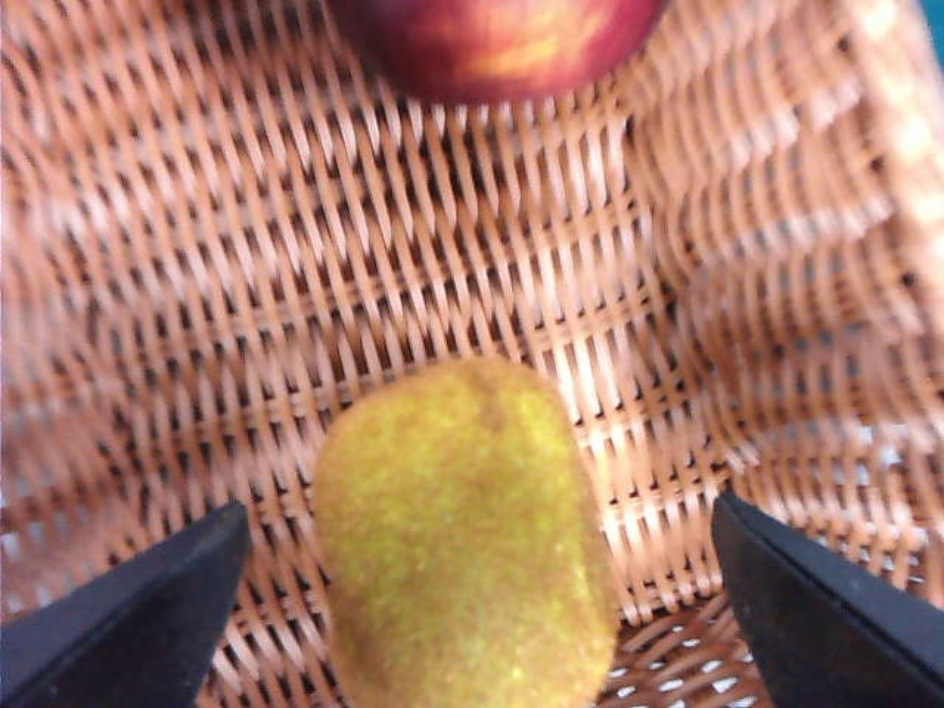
from the fingertips, is the red-and-yellow apple under 53 millimetres away Nope.
what depth is the yellowish fruit at
Roughly is fine. Say it as you would aloud. One hundred eleven millimetres.
To get my fingers lined up with the yellowish fruit, which way and how far do I move sideways? Roughly is fine. Say it as you would aloud. Four millimetres to the left.
